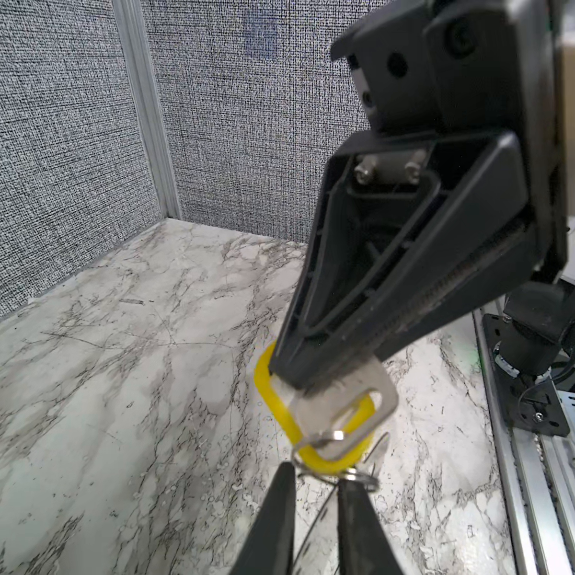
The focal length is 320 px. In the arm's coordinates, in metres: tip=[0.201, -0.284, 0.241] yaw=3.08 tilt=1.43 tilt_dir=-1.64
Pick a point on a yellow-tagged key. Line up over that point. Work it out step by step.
Yellow-tagged key: at (381, 393)
Spot straight below the gripper: (311, 481)
Offset right in the picture ≈ 0.016 m
Offset up in the picture ≈ 0.002 m
Picture right, in the arm's axes = (cos(yaw), sin(yaw)) = (cos(3.08), sin(3.08)) = (-0.998, 0.062)
Picture up, in the arm's axes = (-sin(yaw), cos(yaw)) = (-0.062, -0.998)
Move = offset right * picture right + offset up * picture up = 0.016 * (-0.998, 0.062) + 0.002 * (-0.062, -0.998) = (-0.016, -0.001) m
Target = tip + move = (0.201, -0.284) + (-0.016, -0.001) = (0.185, -0.285) m
Distance to move = sqrt((-0.016)^2 + (-0.001)^2) = 0.016 m
Already lined up (within 0.02 m)? 0.016 < 0.02, so yes
